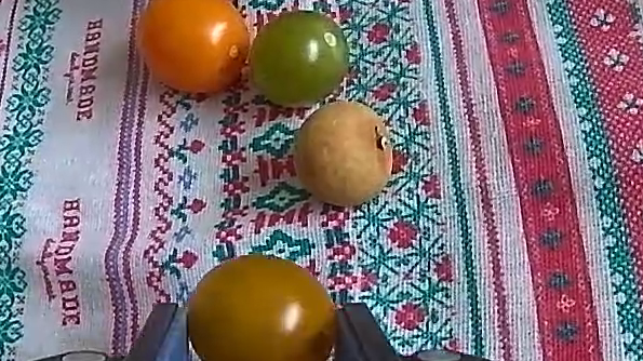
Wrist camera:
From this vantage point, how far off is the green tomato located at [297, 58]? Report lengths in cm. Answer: It's 21.4 cm away.
